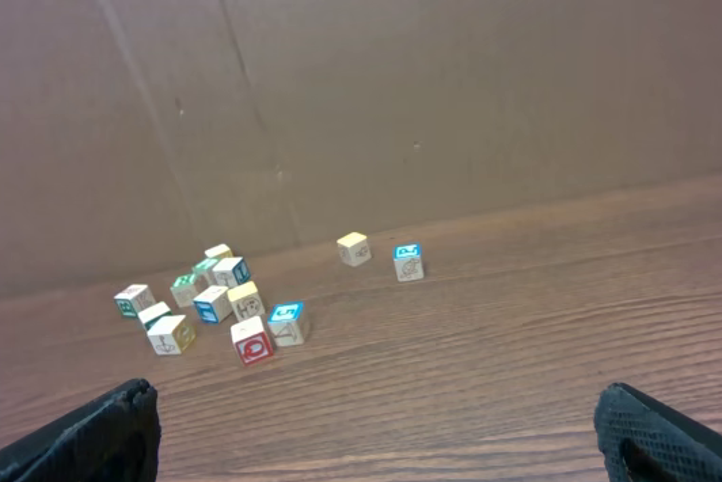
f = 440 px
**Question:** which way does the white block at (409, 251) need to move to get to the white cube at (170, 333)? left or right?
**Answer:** left

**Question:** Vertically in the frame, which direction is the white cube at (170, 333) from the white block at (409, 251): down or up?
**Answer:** down

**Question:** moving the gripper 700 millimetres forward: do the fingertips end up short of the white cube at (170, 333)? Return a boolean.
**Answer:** false

